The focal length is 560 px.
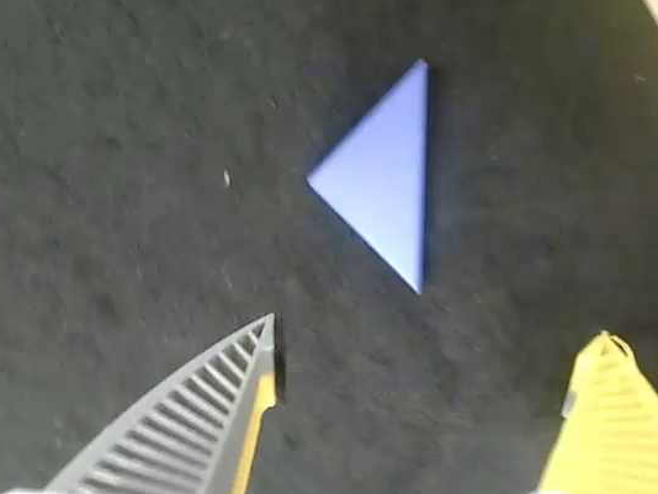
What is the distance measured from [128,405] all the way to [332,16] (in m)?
0.150

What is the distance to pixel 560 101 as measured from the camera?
157 millimetres

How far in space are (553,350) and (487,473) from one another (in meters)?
0.049

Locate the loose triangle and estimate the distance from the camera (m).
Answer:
(385, 191), 0.167 m

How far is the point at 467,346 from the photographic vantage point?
179 mm

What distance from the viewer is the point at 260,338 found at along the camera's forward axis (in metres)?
0.116

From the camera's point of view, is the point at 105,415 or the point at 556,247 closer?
the point at 556,247

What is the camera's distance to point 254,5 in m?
0.160

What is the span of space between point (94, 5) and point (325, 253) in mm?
102

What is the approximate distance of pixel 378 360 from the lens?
0.605 ft

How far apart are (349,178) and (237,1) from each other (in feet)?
0.197

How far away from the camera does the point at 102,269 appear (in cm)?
19.2

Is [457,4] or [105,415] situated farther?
[105,415]

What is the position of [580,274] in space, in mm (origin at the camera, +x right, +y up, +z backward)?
(75, -8, -170)

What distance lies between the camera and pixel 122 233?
0.187m

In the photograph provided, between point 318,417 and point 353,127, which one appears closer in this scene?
point 353,127

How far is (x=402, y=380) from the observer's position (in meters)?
0.185

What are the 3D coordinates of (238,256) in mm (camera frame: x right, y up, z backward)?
(-29, -3, -181)
